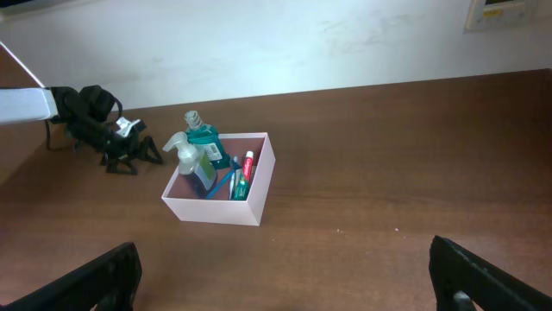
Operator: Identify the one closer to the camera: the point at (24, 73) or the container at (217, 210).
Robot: The container at (217, 210).
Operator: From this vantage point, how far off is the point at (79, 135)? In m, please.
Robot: 0.624 metres.
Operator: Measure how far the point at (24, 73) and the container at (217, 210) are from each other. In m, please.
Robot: 0.990 metres.
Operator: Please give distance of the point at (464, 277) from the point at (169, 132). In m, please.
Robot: 0.909 metres.
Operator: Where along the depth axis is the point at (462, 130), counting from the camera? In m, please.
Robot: 0.647 metres.
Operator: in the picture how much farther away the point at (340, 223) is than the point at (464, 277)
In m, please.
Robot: 0.480 metres.
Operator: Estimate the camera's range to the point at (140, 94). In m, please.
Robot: 0.997 metres.
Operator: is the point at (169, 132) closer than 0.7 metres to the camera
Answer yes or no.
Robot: No.
